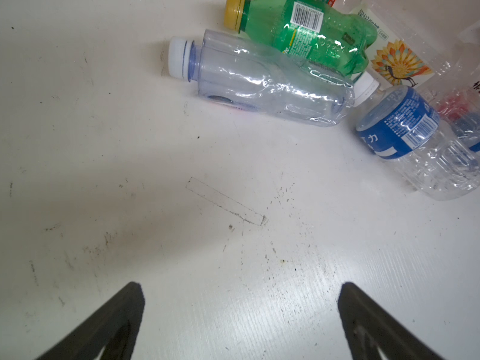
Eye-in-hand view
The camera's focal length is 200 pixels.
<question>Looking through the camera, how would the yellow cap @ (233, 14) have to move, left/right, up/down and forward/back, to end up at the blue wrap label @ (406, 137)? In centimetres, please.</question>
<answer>Right by 17.5cm, then down by 11.3cm, then forward by 0.5cm</answer>
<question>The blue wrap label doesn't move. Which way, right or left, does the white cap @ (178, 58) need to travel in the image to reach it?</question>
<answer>Right</answer>
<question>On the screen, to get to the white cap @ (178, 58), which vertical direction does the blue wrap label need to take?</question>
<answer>Up</answer>
